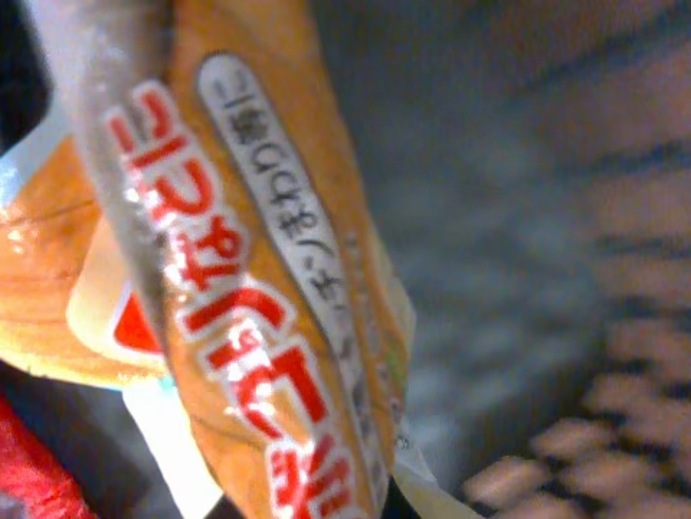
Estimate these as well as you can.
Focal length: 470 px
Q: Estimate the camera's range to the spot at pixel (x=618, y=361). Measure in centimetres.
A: Approx. 21.3cm
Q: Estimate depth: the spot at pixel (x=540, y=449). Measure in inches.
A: Approx. 8.1in
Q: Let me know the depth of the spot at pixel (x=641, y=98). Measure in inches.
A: Approx. 8.1in
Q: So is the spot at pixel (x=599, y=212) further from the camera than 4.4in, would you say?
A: Yes
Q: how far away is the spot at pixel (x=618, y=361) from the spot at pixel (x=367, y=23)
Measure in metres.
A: Approx. 0.182m
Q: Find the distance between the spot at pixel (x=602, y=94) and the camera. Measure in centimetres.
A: Approx. 20.2cm
